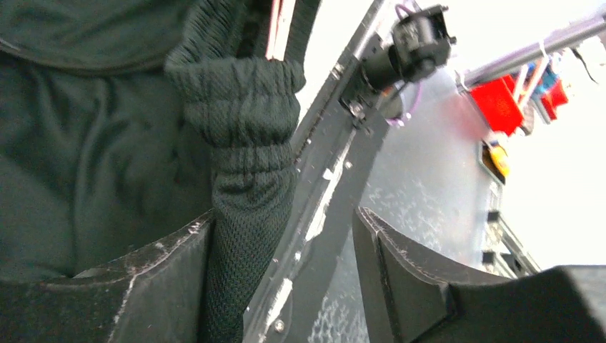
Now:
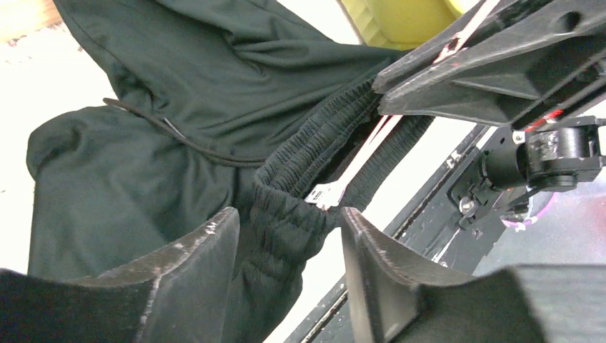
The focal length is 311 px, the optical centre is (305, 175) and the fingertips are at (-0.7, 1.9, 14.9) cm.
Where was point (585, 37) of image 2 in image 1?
out of view
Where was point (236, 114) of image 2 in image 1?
[85, 19]
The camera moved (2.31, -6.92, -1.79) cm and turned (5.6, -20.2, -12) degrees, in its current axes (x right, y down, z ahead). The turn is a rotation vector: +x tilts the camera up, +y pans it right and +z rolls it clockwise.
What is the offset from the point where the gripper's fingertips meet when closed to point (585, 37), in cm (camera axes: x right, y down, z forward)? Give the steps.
In image 1: out of view, so can't triangulate
Depth ≈ 13.2 cm
Right of the camera = (x − centre x) × depth / focal length = (585 − 305) × 13.2 / 311 = 11.9 cm
Down from the camera = (y − centre y) × depth / focal length = (37 − 175) × 13.2 / 311 = -5.9 cm
From the fingertips = (right, down, depth) − fingertips = (11.9, -5.9, 13.2) − (-0.7, 1.9, 14.9) = (12.6, -7.8, -1.7) cm
Would closing now pinch that exact spot? no
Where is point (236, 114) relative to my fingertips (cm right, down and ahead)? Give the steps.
In image 1: (85, 19)
Lens distortion: small
Corrected for the turn = (85, 19) rotated by (-5.6, 20.2, 12) degrees = (252, 50)
Disparity in y = 50 − 114 = -64 px
Pixels from centre = 50 − 175 = -125 px
Depth = (focal length × move down − pixels from centre × move ahead) / disparity = (311 × (-6.92) − (-125) × (-1.79)) / (-64) = (-2152.12 − 223.75) / (-64) = -2375.87 / (-64) = 37.1 cm
Right of the camera = (x − centre x) × depth / focal length = (236 − 305) × 37.1 / 311 = -8.2 cm
Down from the camera = (y − centre y) × depth / focal length = (114 − 175) × 37.1 / 311 = -7.3 cm
From the fingertips = (right, down, depth) − fingertips = (-8.2, -7.3, 37.1) − (-0.7, 1.9, 14.9) = (-7.5, -9.2, 22.2) cm
Would closing now pinch that exact spot? no
